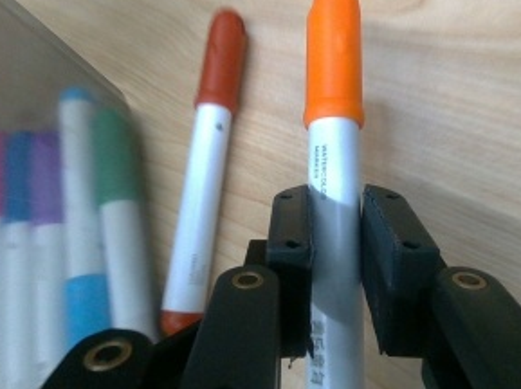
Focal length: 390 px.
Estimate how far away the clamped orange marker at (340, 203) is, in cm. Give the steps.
Real span ≈ 1.2 cm
Edges: (312, 203), (359, 203)
Apparent span = 359 − 312 = 47 px
Depth = focal length × real span ÷ apparent span = 390 × 1.2 ÷ 47 = 10.0 cm
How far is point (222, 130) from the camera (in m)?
0.156
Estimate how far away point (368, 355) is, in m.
0.120
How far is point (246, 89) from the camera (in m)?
0.172
